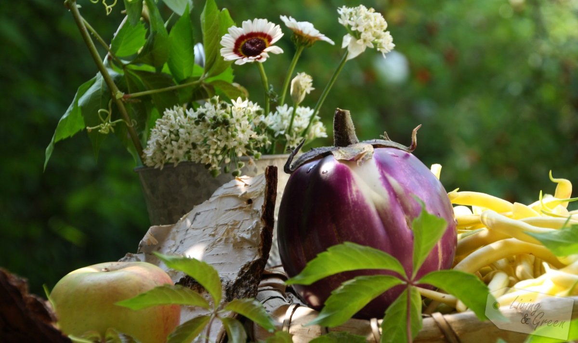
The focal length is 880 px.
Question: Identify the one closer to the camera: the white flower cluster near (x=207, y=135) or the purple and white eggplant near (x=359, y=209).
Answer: purple and white eggplant

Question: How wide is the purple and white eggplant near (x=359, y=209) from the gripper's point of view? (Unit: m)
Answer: 0.098

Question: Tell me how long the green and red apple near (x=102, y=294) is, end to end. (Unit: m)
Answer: 0.072

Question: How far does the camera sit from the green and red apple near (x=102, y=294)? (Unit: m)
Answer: 0.478

